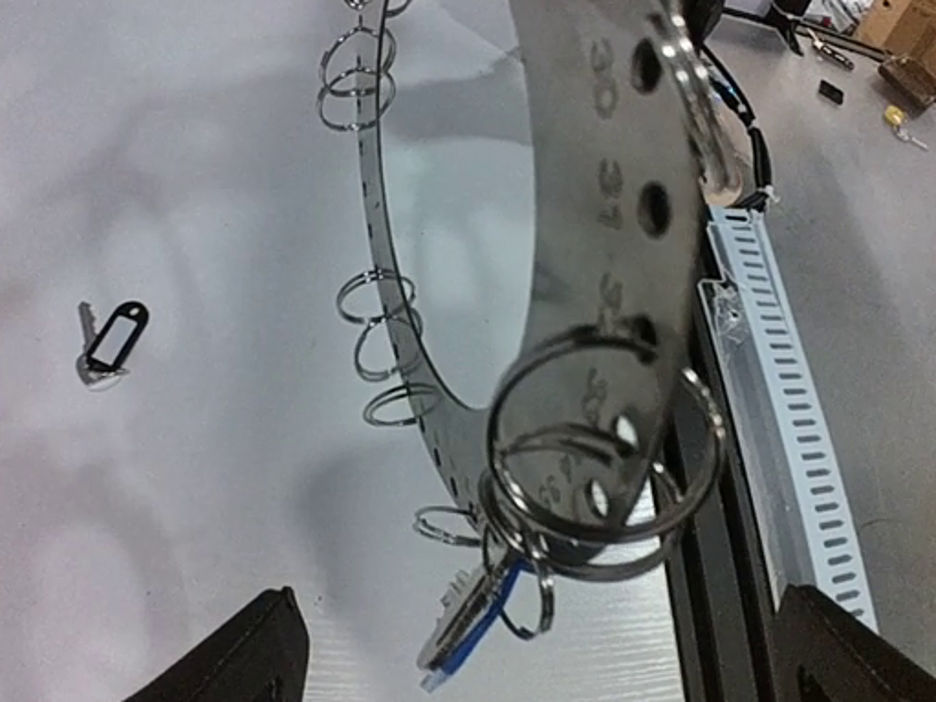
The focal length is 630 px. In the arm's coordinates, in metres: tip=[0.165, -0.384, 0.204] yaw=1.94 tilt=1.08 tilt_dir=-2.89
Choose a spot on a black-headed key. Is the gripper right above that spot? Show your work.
Black-headed key: pixel (110, 340)
Where the gripper would land: (444, 675)
Gap right in the image: about -0.191 m
Gap up in the image: about 0.145 m
Image right, in the arm's axes = (cos(yaw), sin(yaw)) = (cos(1.94), sin(1.94)) = (-0.361, 0.933)
Image up, in the arm's axes = (-sin(yaw), cos(yaw)) = (-0.933, -0.361)
Move = gap right * image right + gap up * image up = -0.191 * (-0.361, 0.933) + 0.145 * (-0.933, -0.361) = (-0.066, -0.231) m
Goal = tip + move = (0.165, -0.384) + (-0.066, -0.231) = (0.099, -0.615) m
Distance to move = sqrt((-0.066)^2 + (-0.231)^2) = 0.240 m
Lined up (within 0.02 m)? 0.240 >= 0.02, so no
